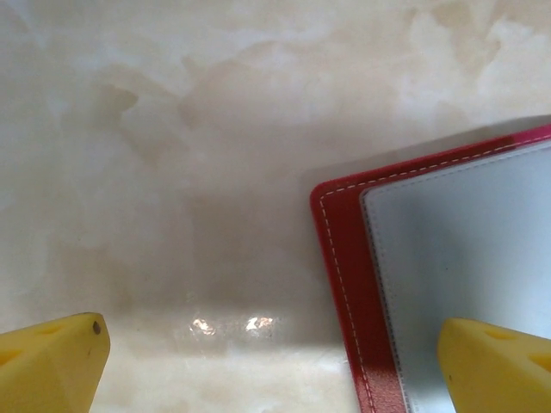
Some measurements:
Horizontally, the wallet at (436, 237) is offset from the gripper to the right.
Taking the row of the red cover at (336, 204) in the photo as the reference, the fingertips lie below it.
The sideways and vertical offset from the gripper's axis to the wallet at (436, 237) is 4.8 cm right and 2.1 cm up.
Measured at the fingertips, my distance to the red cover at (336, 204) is 4.1 cm.
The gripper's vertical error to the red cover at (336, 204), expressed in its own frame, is 2.9 cm up.
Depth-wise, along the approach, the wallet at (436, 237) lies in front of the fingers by 1.7 cm.
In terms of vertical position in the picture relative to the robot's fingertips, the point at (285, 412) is further down.
